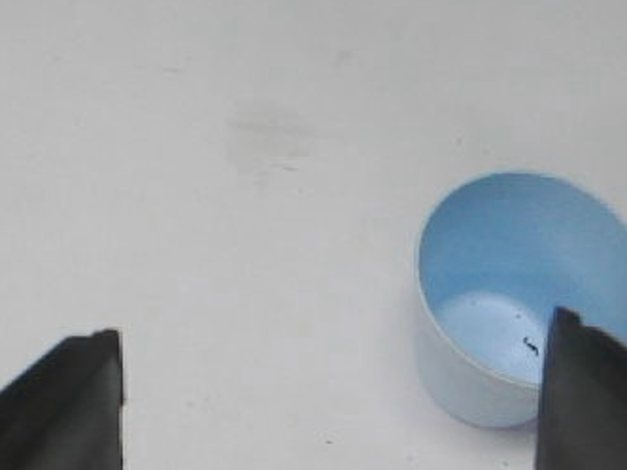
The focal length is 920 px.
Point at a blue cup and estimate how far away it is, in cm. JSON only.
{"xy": [520, 246], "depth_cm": 35.1}
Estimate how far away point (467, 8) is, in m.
0.458
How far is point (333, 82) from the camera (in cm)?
43.2
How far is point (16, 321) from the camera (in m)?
0.366
